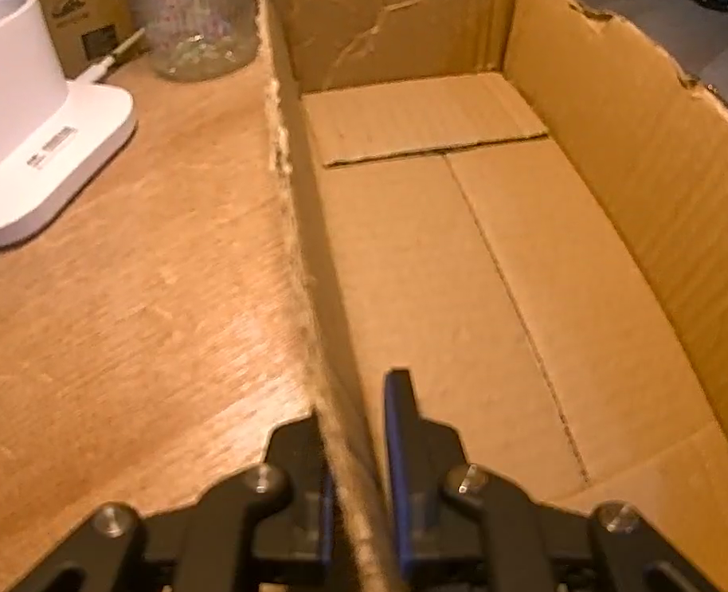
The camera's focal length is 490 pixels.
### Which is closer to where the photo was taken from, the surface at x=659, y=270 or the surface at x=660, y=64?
The surface at x=660, y=64, by the look of it.

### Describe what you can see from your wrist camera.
My dark gripper is straddling one wall of an open, empty cardboard box, with one finger on either side of it. To the left is a wooden surface with a white object that has a rounded base, and a clear glass container stands further back. Part of another brown box is visible in the top left.

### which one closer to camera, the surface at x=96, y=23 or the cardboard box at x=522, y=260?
That would be the cardboard box at x=522, y=260.

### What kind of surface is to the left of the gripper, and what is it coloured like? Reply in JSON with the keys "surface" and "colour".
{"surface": "wooden tabletop", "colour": "warm brown"}

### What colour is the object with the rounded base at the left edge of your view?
The object with the rounded base is white.

